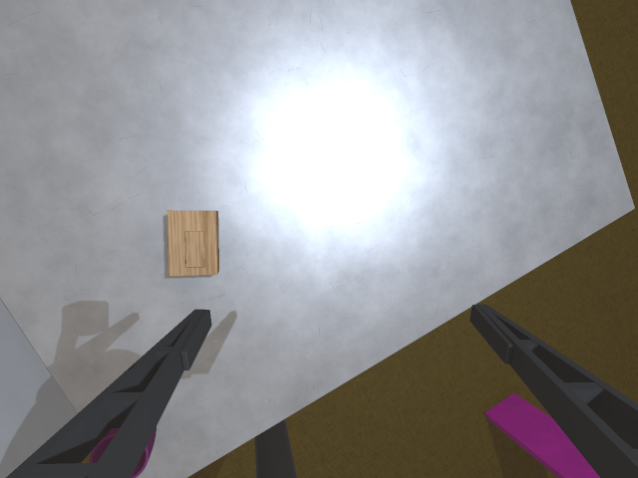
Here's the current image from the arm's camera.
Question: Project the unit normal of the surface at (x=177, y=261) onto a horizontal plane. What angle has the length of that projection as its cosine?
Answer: Approximately 90 degrees

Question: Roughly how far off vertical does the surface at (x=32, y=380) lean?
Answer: Approximately 0 degrees

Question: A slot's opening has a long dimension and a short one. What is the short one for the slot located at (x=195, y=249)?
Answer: Approximately 2.1 cm

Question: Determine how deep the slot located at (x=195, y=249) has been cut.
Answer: Approximately 0.4 cm

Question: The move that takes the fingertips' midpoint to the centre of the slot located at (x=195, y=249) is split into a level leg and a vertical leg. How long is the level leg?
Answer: Approximately 9.2 cm

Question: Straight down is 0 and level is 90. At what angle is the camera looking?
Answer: Approximately 13 degrees

